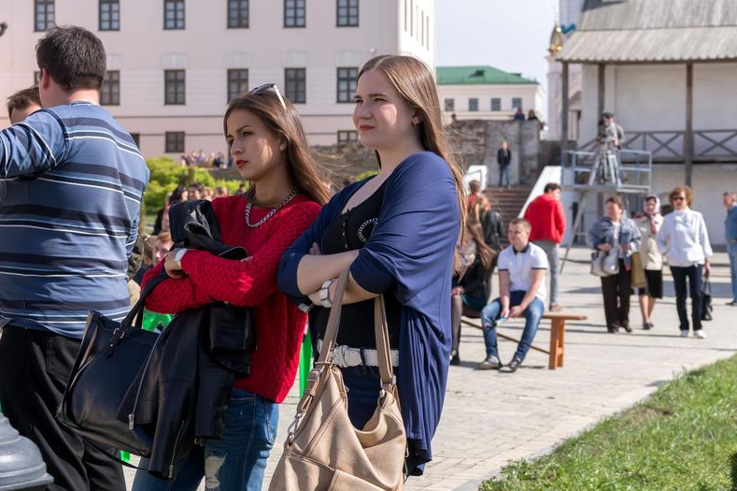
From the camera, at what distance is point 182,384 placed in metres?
3.57

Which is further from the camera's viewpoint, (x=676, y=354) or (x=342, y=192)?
(x=676, y=354)

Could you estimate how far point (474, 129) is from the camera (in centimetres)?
4416

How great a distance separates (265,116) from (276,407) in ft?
3.06

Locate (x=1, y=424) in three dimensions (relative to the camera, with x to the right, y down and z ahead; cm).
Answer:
(-103, 50, 348)

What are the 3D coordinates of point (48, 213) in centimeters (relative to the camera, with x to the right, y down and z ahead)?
(-106, -11, 410)

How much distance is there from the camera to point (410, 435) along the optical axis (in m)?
3.38

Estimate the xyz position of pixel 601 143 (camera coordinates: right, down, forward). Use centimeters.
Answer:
(619, -271, 3297)

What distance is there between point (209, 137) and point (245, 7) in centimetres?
677

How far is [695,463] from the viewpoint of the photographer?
6.94m

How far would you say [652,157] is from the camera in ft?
138

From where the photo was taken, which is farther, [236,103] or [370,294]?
[236,103]

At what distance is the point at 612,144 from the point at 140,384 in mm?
29887

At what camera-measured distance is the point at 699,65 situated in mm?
42310

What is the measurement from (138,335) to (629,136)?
3998 cm

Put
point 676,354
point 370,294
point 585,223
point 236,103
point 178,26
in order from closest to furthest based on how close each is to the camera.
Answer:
point 370,294
point 236,103
point 676,354
point 585,223
point 178,26

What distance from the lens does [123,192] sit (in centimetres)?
433

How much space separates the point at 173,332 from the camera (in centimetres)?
368

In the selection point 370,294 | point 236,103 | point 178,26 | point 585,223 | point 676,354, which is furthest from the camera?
point 178,26

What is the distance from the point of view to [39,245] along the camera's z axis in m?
4.10

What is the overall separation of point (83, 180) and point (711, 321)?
48.4 feet

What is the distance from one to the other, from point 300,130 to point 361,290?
919mm

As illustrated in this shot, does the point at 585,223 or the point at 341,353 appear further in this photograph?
the point at 585,223
